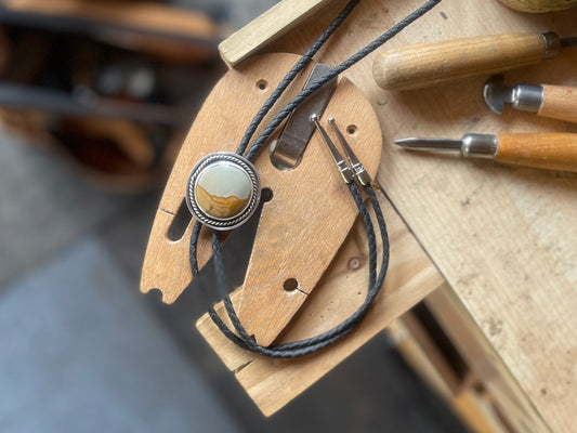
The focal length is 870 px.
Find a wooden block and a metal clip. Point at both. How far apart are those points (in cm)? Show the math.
Wooden block: at (329, 315), depth ≈ 47.8 cm
Metal clip: at (301, 123), depth ≈ 47.6 cm
Offset across the image ≈ 10.6 cm
Depth offset = 47.8 − 47.6 = 0.2 cm
Distance = √(offset across the image² + depth offset²) = √(10.6² + 0.2²) = 10.6 cm
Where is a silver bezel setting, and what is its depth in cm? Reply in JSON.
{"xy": [233, 219], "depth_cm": 46.0}
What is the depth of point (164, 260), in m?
0.47
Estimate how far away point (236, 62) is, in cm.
47.2
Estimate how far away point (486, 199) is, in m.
0.48
